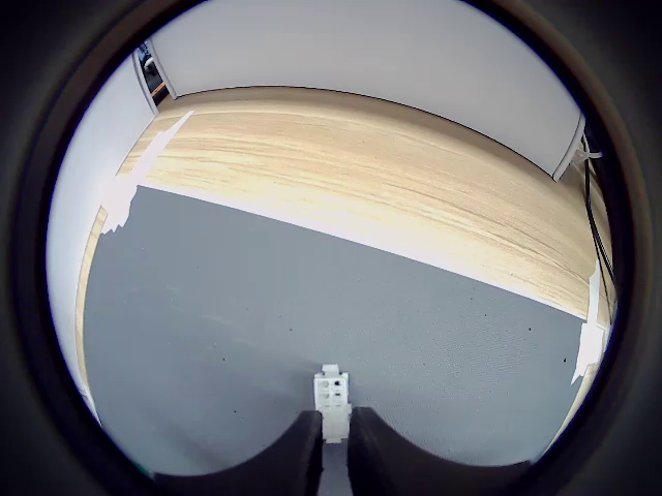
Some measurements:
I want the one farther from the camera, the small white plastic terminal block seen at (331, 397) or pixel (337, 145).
pixel (337, 145)
